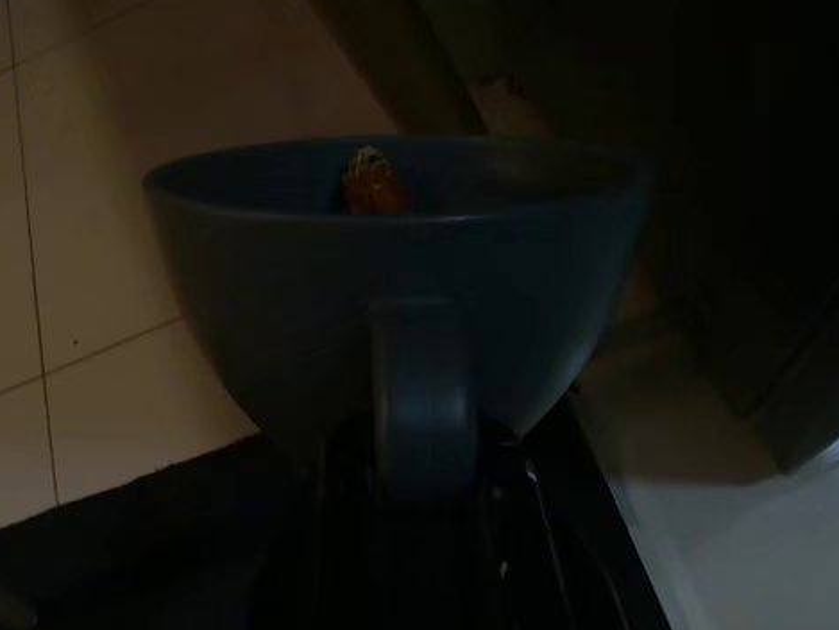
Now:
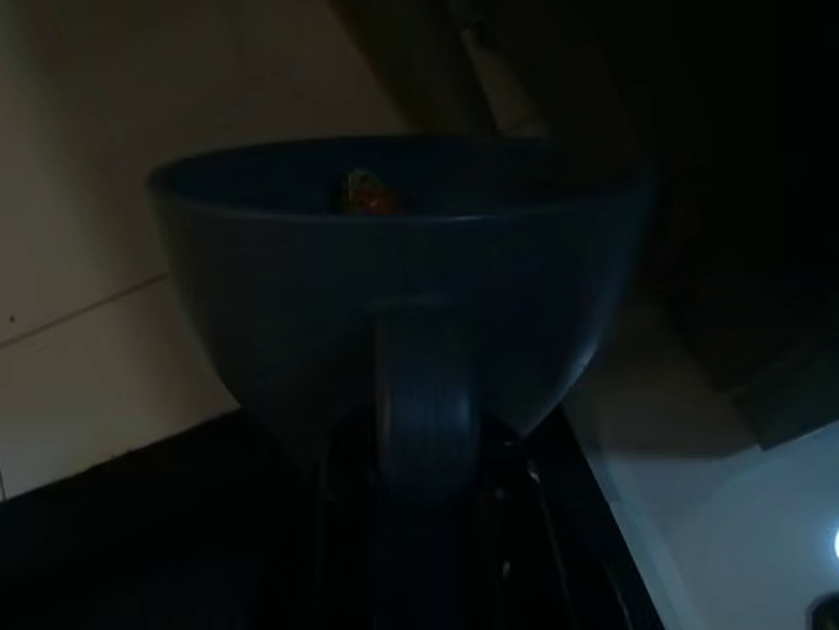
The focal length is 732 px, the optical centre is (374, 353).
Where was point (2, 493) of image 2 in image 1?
[56, 499]
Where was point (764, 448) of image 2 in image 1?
[787, 473]
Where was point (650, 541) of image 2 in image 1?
[670, 566]
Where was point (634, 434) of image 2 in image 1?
[656, 459]
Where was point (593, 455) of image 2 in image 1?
[613, 480]
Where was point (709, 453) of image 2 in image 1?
[733, 480]
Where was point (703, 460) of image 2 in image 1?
[727, 487]
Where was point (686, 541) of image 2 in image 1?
[707, 568]
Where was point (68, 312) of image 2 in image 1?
[125, 336]
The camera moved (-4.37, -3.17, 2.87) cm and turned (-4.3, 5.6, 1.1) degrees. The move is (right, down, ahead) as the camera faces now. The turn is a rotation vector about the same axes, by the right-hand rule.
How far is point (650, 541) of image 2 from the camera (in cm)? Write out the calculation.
In image 1: (670, 566)
Lens distortion: small
Without the rotation = (670, 566) rotated by (4.3, -5.6, -1.1) degrees = (588, 497)
Disparity in x = 588 - 650 = -62 px
Pixels from centre = 588 - 374 = 214 px
Depth = (focal length * move right - pixels from centre * move ahead) / disparity = (732 * (-4.37) - 214 * 2.87) / (-62) = (-3198.84 - 614.18) / (-62) = -3813.02 / (-62) = 61.5 cm
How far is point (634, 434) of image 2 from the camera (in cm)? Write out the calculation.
In image 1: (656, 459)
Lens distortion: small
Without the rotation = (656, 459) rotated by (4.3, -5.6, -1.1) degrees = (576, 396)
Disparity in x = 576 - 634 = -58 px
Pixels from centre = 576 - 374 = 202 px
Depth = (focal length * move right - pixels from centre * move ahead) / disparity = (732 * (-4.37) - 202 * 2.87) / (-58) = (-3198.84 - 579.74) / (-58) = -3778.58 / (-58) = 65.1 cm
